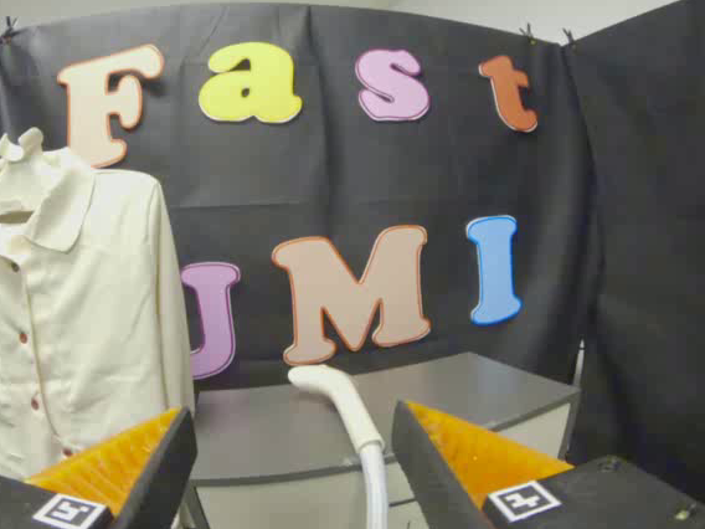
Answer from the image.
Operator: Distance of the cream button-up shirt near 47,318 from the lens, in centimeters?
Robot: 36.3 cm from the camera.
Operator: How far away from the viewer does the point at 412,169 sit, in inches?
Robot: It's 35.5 in away.
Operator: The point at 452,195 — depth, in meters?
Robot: It's roughly 0.928 m from the lens.
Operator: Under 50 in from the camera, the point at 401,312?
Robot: Yes
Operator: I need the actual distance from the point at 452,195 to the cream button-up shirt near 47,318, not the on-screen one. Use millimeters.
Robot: roughly 860 mm
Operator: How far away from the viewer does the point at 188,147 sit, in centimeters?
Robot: I'd estimate 76.4 cm.
